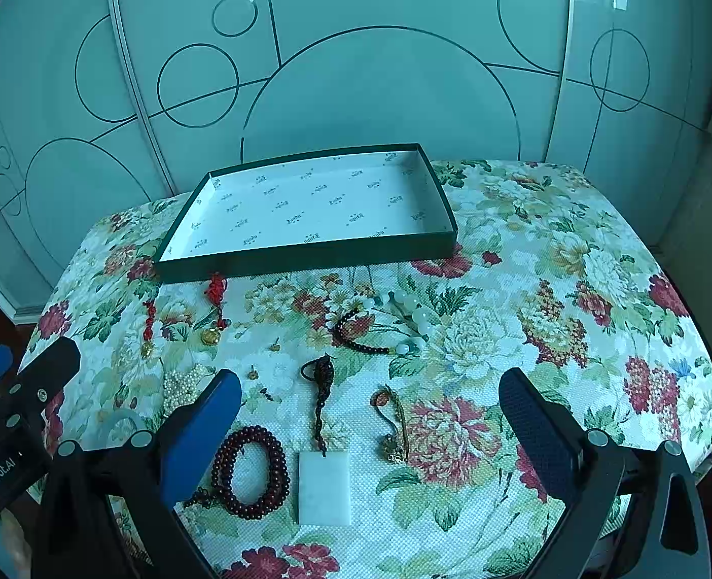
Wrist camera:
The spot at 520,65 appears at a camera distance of 35.6 centimeters.
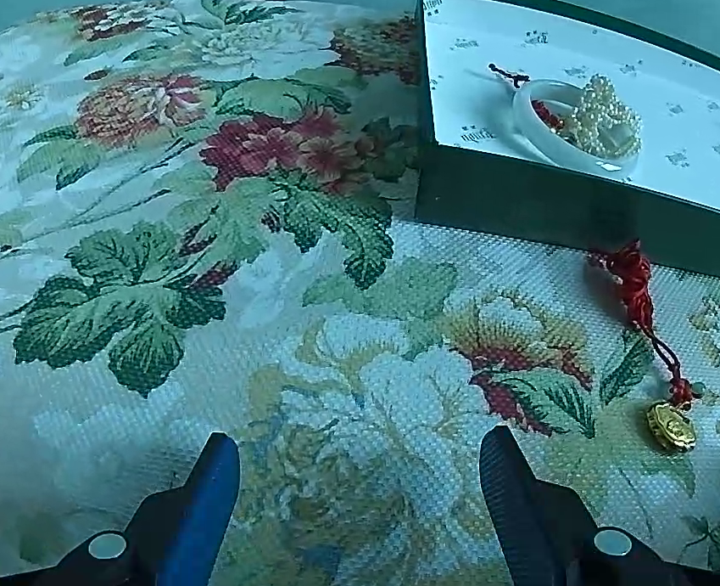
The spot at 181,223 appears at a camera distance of 18.3 centimeters.
